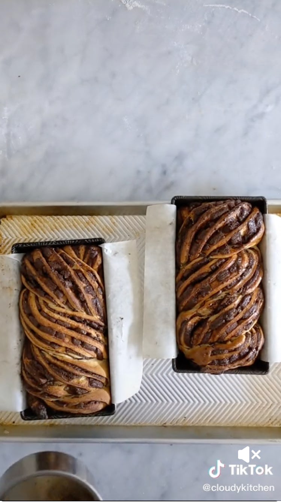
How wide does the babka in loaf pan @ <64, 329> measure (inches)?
4.1 in.
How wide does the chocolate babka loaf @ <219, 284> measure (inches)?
4.2 in.
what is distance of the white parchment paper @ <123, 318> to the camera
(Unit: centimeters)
103.7 cm.
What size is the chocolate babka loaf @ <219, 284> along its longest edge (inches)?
8.6 in.
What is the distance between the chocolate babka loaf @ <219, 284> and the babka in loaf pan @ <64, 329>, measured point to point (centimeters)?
20.5 cm.
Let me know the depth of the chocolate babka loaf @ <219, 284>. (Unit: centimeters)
98.5 cm.
